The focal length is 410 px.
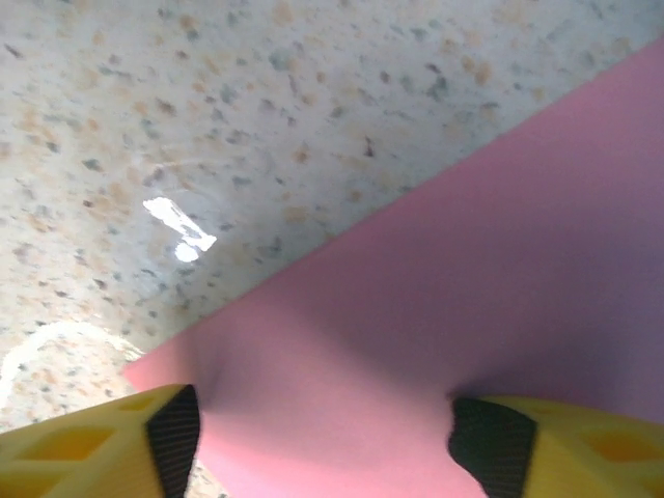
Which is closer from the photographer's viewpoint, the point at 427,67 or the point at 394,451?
the point at 427,67

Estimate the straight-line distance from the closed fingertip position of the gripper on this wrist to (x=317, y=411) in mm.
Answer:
5

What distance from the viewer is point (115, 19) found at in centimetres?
7.2

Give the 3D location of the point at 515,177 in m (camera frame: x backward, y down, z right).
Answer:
(-0.071, -0.013, 0.032)

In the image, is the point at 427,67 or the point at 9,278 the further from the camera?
the point at 9,278

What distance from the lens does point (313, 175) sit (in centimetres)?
7.6

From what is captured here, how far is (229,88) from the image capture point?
7.3 centimetres

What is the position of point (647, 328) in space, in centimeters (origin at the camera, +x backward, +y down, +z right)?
(-7.6, 1.4, 6.0)

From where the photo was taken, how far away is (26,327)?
0.098 m

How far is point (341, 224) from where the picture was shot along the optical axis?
78 mm

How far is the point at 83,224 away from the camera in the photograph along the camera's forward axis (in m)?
0.087

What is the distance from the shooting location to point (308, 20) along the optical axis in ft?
0.222

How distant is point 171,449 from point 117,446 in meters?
0.019

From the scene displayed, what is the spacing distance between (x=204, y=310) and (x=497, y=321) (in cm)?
6.1

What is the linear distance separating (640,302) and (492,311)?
0.026 m

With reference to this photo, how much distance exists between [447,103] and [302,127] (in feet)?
0.084

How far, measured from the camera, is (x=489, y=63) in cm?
6.6

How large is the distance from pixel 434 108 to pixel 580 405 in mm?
67

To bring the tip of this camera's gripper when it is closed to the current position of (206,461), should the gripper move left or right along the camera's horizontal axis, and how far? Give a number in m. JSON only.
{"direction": "left", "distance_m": 0.034}

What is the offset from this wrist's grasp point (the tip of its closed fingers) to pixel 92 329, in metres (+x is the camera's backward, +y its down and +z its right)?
(-0.002, -0.017, -0.058)

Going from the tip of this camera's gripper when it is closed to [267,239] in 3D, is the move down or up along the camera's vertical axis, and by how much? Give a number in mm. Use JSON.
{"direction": "up", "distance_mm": 37}

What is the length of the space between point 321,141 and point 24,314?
8.3 cm

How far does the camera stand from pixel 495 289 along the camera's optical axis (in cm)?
7.8

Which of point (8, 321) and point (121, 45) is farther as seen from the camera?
point (8, 321)

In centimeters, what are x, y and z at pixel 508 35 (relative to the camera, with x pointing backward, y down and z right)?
(-6.4, -3.5, 2.8)
